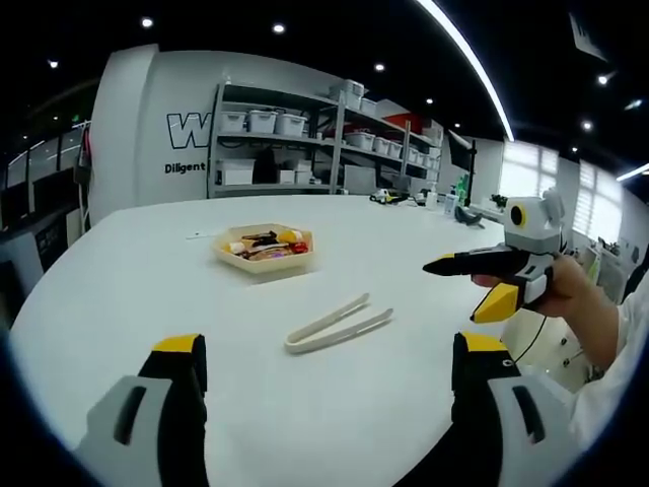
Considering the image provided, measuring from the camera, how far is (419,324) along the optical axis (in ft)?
0.834

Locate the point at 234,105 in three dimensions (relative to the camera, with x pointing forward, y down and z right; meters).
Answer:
(2.020, -1.674, -1.146)

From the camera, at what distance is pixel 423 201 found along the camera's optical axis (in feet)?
4.726

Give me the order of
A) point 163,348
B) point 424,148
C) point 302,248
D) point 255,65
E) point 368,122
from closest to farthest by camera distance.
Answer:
point 163,348, point 302,248, point 255,65, point 368,122, point 424,148

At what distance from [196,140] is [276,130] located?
1020 millimetres

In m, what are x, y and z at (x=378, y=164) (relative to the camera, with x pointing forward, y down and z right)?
(3.523, -1.372, 0.870)

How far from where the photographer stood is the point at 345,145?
259.4 centimetres

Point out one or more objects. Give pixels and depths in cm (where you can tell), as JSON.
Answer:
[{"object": "shallow hexagonal tray", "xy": [264, 251], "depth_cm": 37.5}, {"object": "white table", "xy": [122, 294]}]

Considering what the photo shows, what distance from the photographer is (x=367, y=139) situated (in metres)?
2.813

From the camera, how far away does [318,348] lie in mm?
208

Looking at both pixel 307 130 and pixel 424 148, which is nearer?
pixel 307 130

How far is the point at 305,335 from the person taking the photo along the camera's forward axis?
8.79 inches

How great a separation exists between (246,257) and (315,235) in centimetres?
23.6

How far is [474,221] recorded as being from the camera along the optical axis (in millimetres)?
969

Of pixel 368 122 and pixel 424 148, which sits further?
pixel 424 148

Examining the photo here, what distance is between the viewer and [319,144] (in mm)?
2416

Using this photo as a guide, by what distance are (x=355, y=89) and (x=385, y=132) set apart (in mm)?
1176

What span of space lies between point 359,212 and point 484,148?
5.377 m
